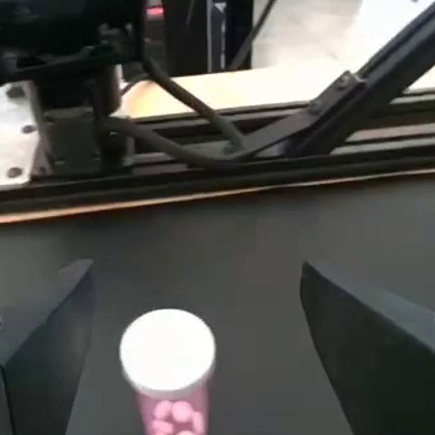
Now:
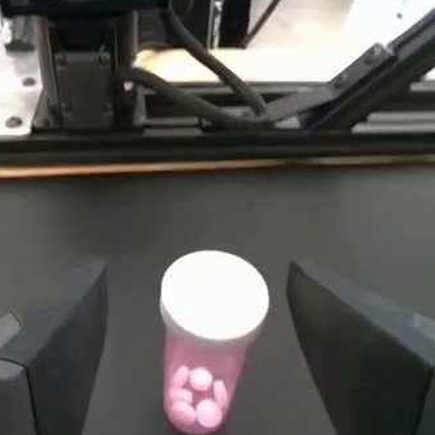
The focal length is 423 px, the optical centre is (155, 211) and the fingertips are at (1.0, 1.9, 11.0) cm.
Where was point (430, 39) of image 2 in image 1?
[398, 63]
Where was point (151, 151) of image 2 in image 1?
[143, 187]
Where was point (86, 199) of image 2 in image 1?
[86, 236]
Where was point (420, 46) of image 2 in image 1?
[387, 70]
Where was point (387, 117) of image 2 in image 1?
[368, 135]
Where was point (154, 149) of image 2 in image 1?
[145, 185]
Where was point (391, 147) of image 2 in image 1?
[374, 165]
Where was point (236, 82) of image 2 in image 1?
[213, 120]
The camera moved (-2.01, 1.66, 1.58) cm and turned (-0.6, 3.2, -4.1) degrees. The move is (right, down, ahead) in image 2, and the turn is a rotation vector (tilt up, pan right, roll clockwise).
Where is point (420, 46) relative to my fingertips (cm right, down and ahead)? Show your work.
In image 1: (387, 70)
Lens distortion: small
Without the rotation = (387, 70) rotated by (0.6, -3.2, 4.1) degrees = (367, 85)
Disparity in x = 367 - 420 = -53 px
Pixels from centre = 367 - 155 = 212 px
Depth = (focal length × move right - pixels from centre × move ahead) / disparity = (423 × (-2.01) - 212 × 1.58) / (-53) = (-850.23 - 334.96) / (-53) = -1185.19 / (-53) = 22.4 cm
Right of the camera ≈ 14.2 cm
Down from the camera ≈ -8.8 cm
From the fingertips = (right, down, depth) - fingertips = (14.2, -8.8, 22.4) - (1.0, 1.9, 11.0) = (13.2, -10.7, 11.4) cm
Would closing now pinch that exact spot? no
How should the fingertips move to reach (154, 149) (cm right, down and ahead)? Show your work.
In image 1: (145, 185)
Lens distortion: small
Without the rotation = (145, 185) rotated by (0.6, -3.2, 4.1) degrees = (123, 179)
Disparity in x = 123 - 154 = -31 px
Pixels from centre = 123 - 155 = -32 px
Depth = (focal length × move right - pixels from centre × move ahead) / disparity = (423 × (-2.01) - (-32) × 1.58) / (-31) = (-850.23 - (-50.56)) / (-31) = -799.67 / (-31) = 25.8 cm
Right of the camera = (x - centre x) × depth / focal length = (154 - 155) × 25.8 / 423 = -0.1 cm
Down from the camera = (y - centre y) × depth / focal length = (149 - 211) × 25.8 / 423 = -3.8 cm
From the fingertips = (right, down, depth) - fingertips = (-0.1, -3.8, 25.8) - (1.0, 1.9, 11.0) = (-1.1, -5.7, 14.8) cm
Would closing now pinch that exact spot? no
